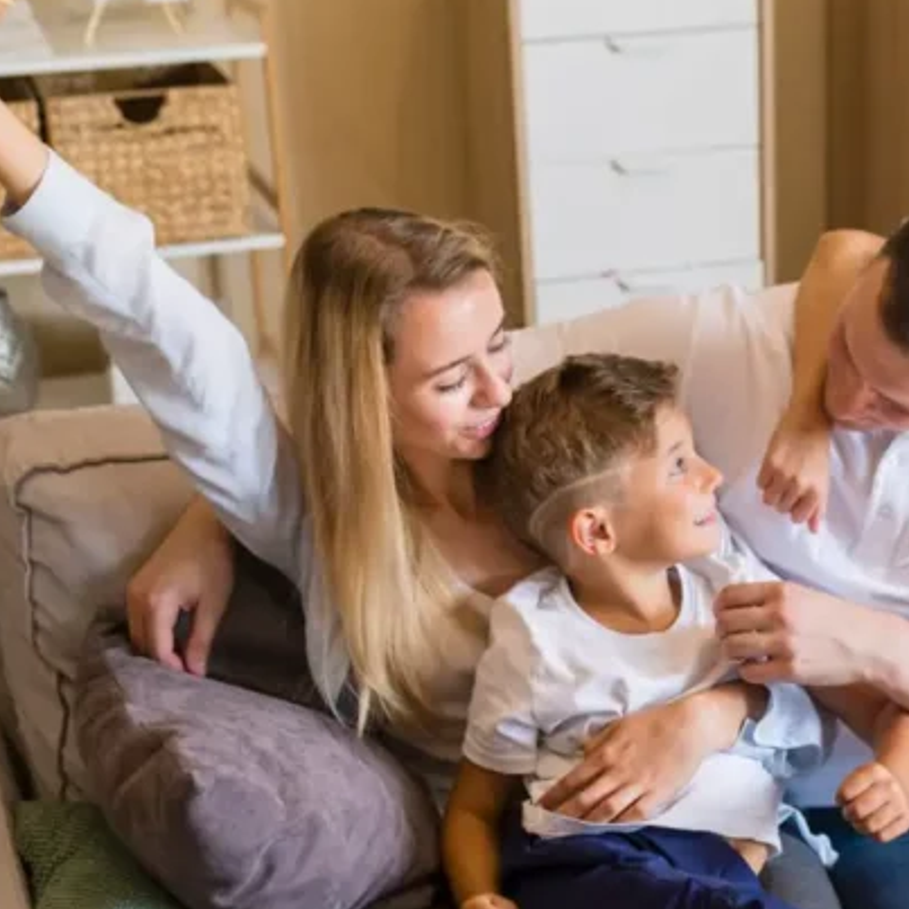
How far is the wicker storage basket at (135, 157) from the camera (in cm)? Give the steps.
Opposite edges: (44, 133), (246, 133)
True span ~ 29.3 cm
Span in the image = 246 - 44 = 202 px
Focal length ~ 2100 px
Depth = focal length * true span / span in the image = 2100 * 29.3 / 202 = 304.6 cm
